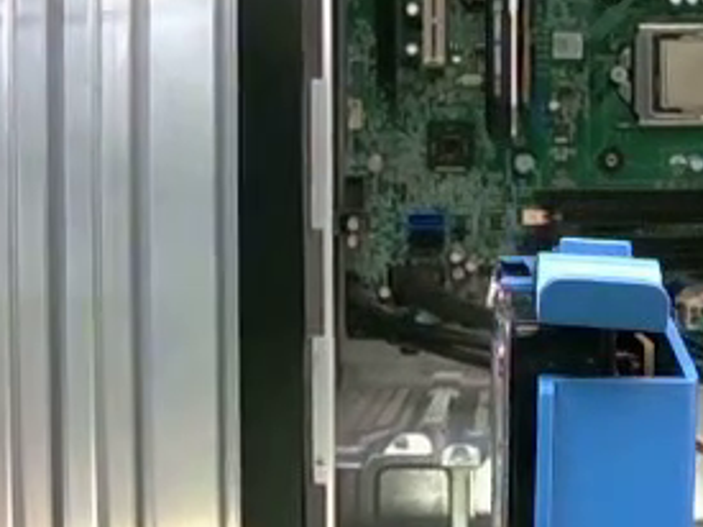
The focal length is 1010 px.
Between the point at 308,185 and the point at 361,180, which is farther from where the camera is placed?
the point at 361,180

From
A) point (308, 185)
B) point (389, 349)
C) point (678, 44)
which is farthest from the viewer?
point (389, 349)

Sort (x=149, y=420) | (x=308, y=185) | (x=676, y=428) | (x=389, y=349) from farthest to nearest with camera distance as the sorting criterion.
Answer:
1. (x=149, y=420)
2. (x=389, y=349)
3. (x=308, y=185)
4. (x=676, y=428)

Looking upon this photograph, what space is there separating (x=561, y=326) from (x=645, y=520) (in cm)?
2.6

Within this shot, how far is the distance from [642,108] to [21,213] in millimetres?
289

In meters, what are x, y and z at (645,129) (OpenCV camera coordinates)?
(0.130, -0.059, 0.433)

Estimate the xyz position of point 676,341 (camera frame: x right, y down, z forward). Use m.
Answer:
(0.042, 0.010, 0.126)

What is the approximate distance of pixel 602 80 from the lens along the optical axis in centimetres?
43.5

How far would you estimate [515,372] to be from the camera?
0.417 ft

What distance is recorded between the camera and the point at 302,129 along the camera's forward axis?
298 mm

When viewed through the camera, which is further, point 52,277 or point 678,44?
point 52,277

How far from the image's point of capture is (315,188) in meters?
0.304

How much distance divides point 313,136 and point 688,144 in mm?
205

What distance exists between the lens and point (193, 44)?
0.478 meters

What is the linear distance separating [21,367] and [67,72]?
0.138m

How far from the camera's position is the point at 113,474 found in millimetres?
495

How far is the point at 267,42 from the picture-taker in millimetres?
298

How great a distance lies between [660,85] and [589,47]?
36 millimetres

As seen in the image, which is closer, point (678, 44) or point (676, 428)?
point (676, 428)

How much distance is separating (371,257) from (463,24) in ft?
0.363

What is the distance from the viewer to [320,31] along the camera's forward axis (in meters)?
0.303

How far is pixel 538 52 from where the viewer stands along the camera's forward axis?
0.439 metres

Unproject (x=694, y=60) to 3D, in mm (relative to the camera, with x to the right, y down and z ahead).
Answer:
(150, -89, 424)
